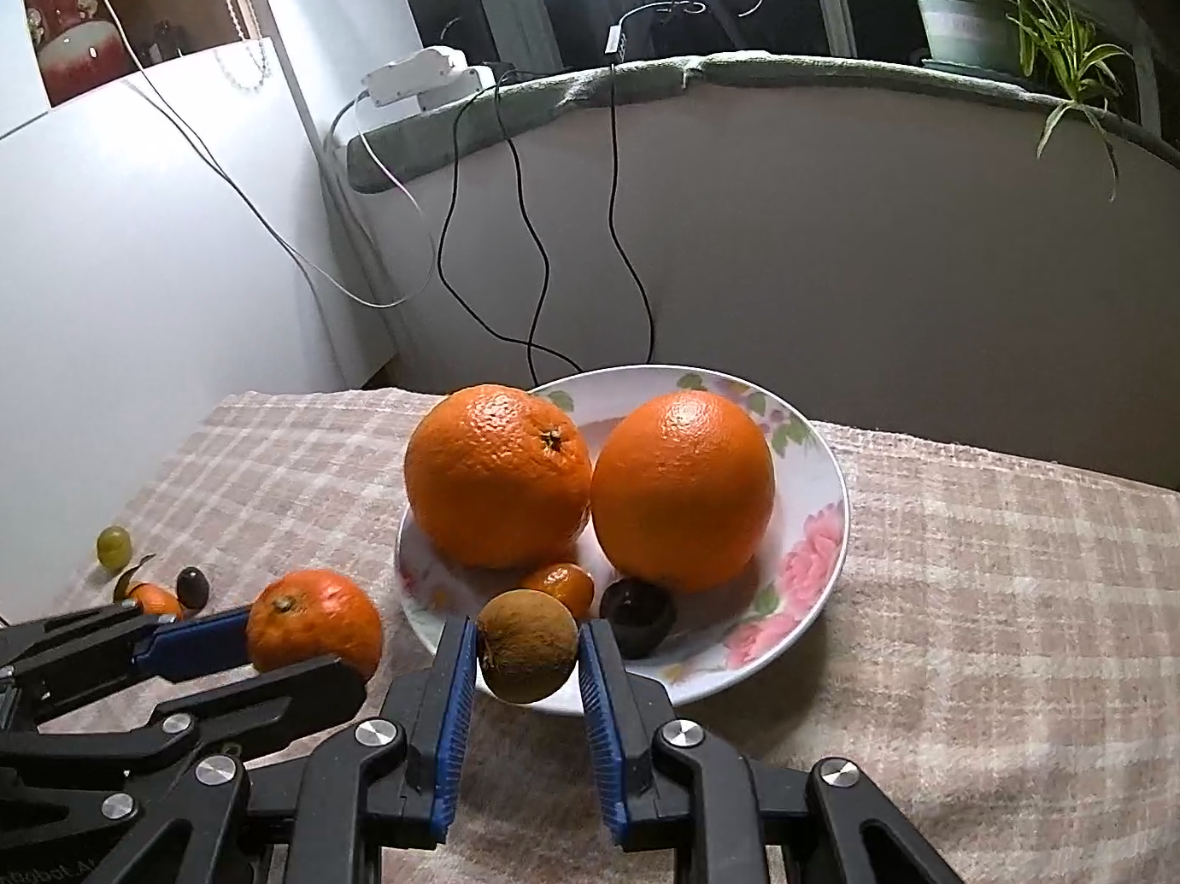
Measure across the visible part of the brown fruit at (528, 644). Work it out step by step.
Actual size ≈ 2.8 cm
Endpoints: (524, 590), (533, 702)
Size in pixels = √((533 − 524)² + (702 − 590)²) = 112 px
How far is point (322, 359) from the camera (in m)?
0.635
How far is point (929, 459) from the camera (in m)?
0.204
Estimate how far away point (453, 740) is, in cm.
8.2
